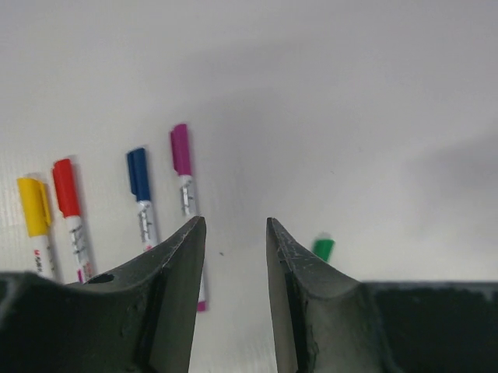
### If a robot sorting these two by position mixed up its rule and ordered them left-to-right instead of right-to-left, which comes first, the yellow cap @ (32, 189) or the purple-capped pen @ (179, 136)?
the yellow cap

### After a left-right flip of the image, is the purple-capped pen @ (179, 136) to the right or left of the yellow cap @ (32, 189)?
left

